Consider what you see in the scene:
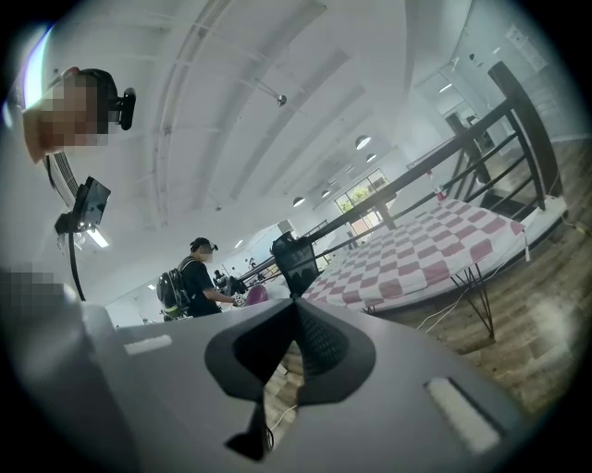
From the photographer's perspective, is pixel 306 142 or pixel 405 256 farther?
pixel 306 142

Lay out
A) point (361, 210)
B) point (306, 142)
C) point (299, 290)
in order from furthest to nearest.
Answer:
point (306, 142) > point (299, 290) > point (361, 210)

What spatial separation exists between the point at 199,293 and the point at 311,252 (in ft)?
3.66

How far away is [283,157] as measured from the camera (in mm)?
4504

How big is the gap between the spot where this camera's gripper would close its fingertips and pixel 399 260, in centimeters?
69.3

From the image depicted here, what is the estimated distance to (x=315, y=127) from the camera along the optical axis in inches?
152.31

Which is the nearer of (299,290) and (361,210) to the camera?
(361,210)

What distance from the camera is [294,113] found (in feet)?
9.76

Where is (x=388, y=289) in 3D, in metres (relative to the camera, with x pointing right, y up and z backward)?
(0.381, -0.234, -0.490)

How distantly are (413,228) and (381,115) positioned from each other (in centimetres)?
591.4

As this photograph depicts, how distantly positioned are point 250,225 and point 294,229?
2.03 m

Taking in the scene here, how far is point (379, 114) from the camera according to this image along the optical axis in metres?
3.81

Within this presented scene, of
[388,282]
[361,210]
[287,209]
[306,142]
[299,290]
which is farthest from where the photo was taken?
[287,209]

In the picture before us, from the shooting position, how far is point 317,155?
5230 millimetres

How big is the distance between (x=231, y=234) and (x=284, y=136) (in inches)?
155.71

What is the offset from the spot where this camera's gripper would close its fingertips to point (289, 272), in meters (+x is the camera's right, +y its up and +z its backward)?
(-0.070, -0.387, -1.418)

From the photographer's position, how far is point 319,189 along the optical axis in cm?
692.2

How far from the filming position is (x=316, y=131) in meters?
4.05

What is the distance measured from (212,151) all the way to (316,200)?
16.849ft

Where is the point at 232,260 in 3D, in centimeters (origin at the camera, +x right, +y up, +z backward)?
(-271.8, -121.7, -565.0)

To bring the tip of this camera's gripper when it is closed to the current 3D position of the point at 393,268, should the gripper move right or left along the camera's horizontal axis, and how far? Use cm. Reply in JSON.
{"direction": "right", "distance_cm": 45.2}

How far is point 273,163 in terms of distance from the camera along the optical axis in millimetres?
4530

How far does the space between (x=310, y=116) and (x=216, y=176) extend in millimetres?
3234

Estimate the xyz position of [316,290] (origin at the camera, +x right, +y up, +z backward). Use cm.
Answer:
(13.8, -38.4, -88.2)

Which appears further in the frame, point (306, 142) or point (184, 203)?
point (306, 142)

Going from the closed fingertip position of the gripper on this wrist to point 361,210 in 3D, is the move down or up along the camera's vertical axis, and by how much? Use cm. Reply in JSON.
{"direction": "up", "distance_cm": 24.7}

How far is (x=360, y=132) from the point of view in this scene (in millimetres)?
4600
